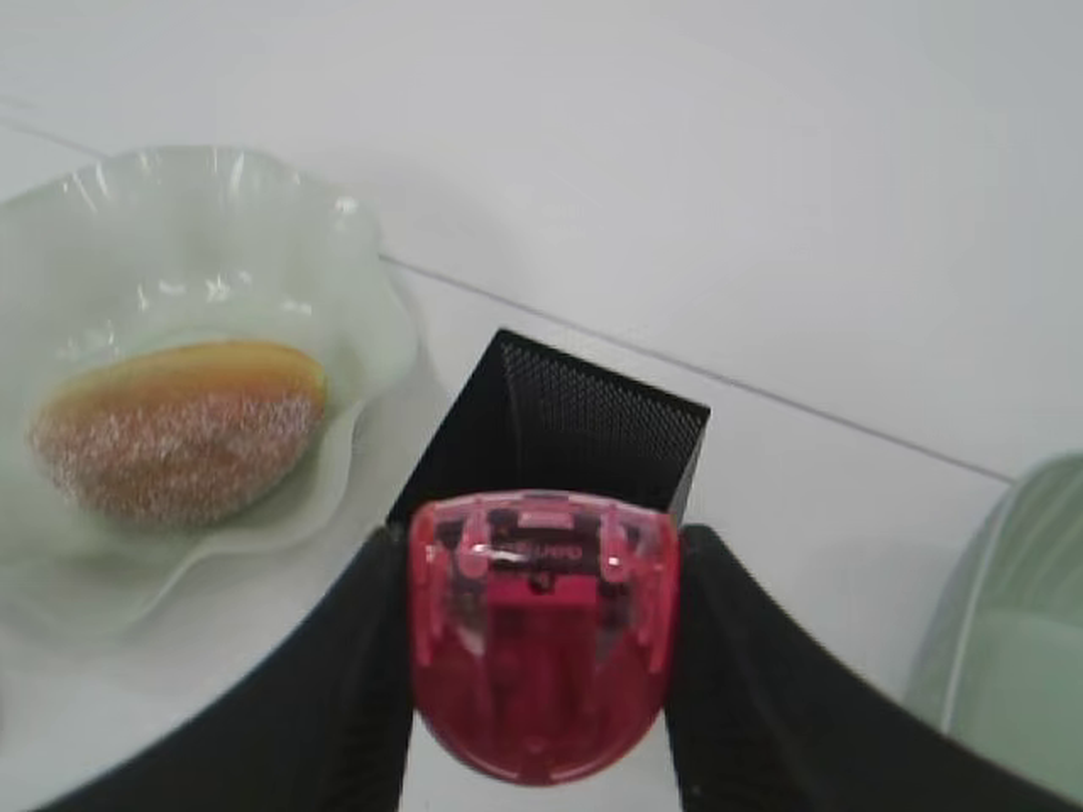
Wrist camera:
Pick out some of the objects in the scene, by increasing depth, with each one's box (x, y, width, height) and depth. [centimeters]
- black mesh pen holder: [389, 330, 320, 196]; 29.5 cm
- light green bowl: [907, 453, 176, 347]; 30.1 cm
- bread roll: [29, 342, 296, 186]; 30.5 cm
- light green bowl: [0, 147, 416, 486]; 39.6 cm

